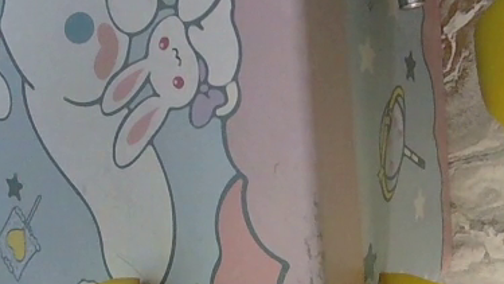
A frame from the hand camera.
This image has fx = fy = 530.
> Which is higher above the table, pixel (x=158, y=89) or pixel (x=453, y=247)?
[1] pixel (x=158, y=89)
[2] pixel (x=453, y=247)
[1]
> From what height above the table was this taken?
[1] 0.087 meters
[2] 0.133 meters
[2]
